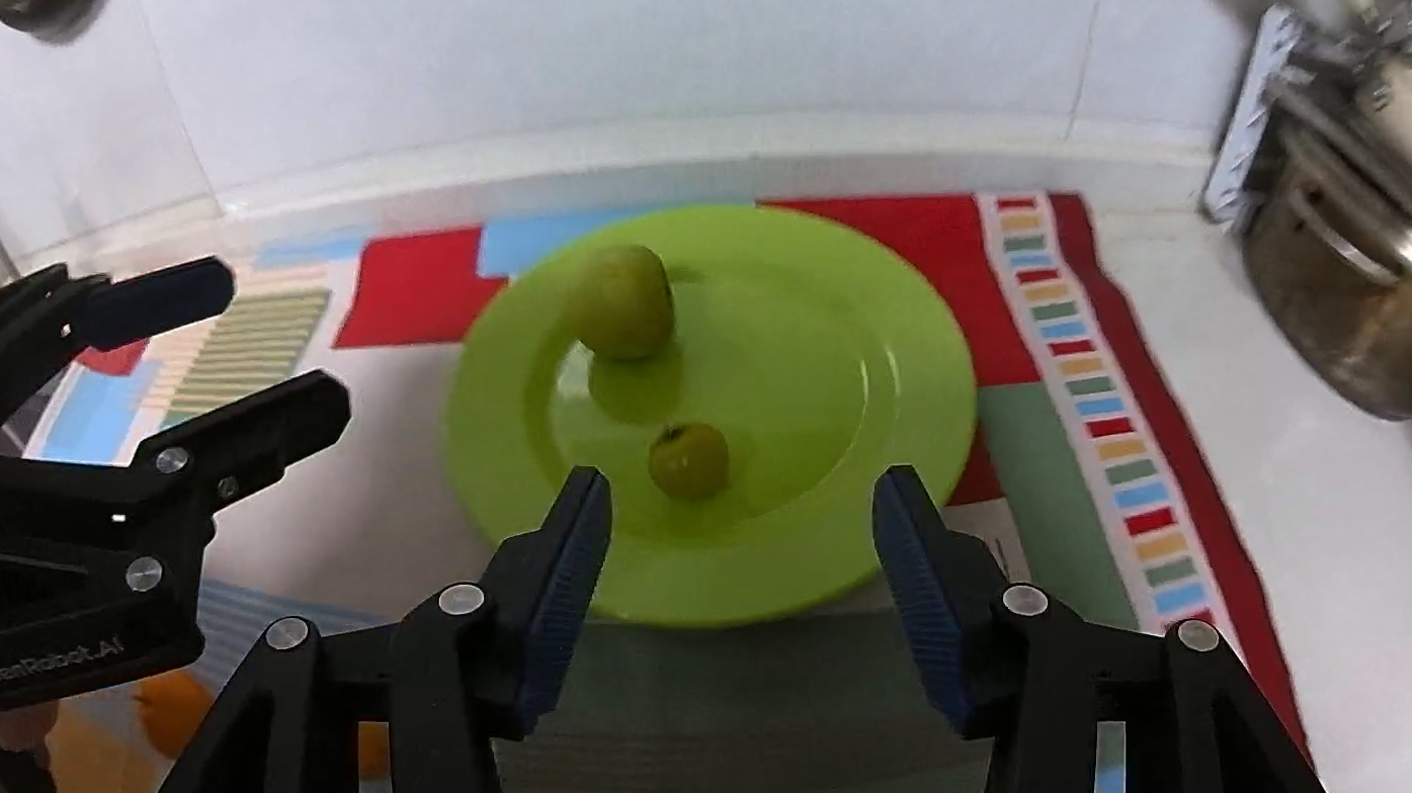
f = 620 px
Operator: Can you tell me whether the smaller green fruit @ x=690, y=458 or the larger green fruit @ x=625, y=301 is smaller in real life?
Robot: the smaller green fruit
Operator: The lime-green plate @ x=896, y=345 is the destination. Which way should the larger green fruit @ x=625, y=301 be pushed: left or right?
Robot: right
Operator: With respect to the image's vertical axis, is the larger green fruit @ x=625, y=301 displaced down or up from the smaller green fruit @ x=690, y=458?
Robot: up
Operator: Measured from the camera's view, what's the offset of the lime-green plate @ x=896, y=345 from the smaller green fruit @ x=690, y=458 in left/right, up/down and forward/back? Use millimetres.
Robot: right by 84 mm / up by 36 mm / forward by 55 mm
